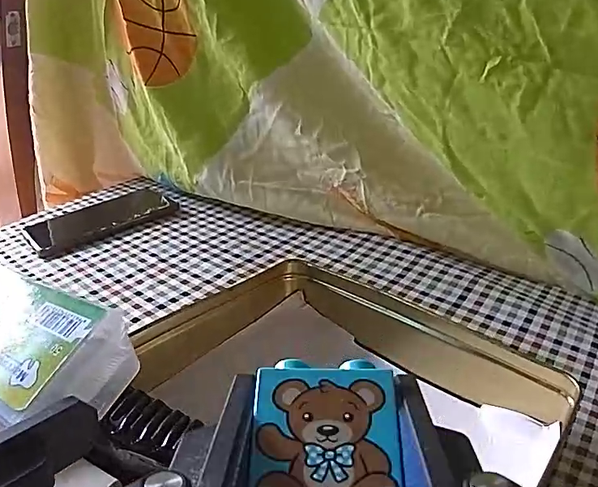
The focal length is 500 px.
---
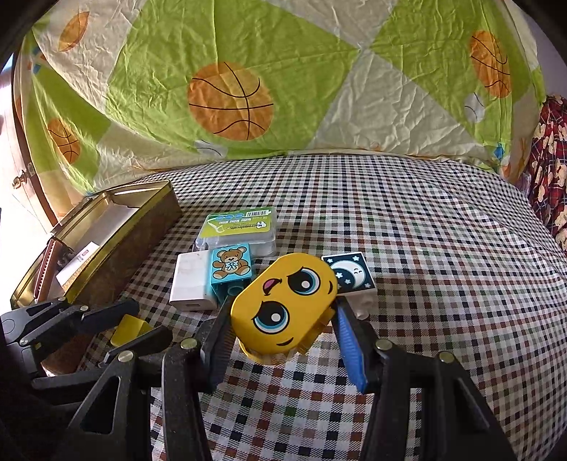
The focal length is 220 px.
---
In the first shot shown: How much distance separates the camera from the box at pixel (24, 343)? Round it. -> 13 cm.
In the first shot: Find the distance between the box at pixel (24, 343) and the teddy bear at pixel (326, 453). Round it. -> 10 cm.
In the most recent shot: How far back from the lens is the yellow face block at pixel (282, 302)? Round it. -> 10 cm.
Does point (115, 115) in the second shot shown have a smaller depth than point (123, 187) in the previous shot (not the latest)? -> Yes.
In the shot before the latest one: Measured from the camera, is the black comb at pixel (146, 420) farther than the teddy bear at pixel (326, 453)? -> Yes.
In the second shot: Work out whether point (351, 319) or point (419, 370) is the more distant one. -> Point (351, 319).
